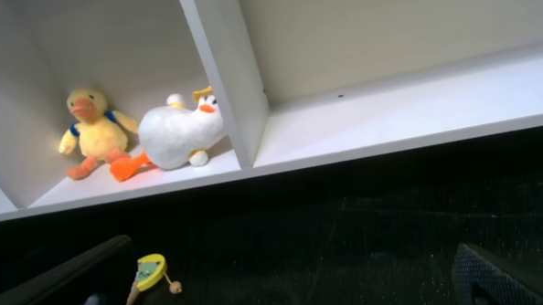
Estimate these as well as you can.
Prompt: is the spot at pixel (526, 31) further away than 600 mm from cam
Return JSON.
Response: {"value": false}

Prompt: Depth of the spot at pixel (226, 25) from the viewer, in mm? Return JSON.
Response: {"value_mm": 337}

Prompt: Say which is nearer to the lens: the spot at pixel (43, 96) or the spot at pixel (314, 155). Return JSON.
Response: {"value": "spot at pixel (314, 155)"}

